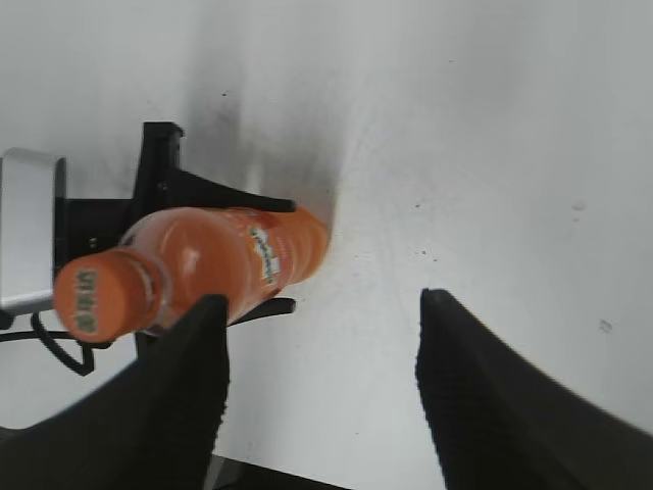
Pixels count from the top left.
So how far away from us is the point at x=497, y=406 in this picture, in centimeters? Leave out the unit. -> 7.4
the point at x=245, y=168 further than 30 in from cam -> no
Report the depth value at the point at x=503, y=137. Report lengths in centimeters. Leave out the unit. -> 35.5
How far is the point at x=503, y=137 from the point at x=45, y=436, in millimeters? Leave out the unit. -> 342
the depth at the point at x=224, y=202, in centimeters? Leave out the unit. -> 28.9
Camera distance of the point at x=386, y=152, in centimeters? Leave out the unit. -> 37.5
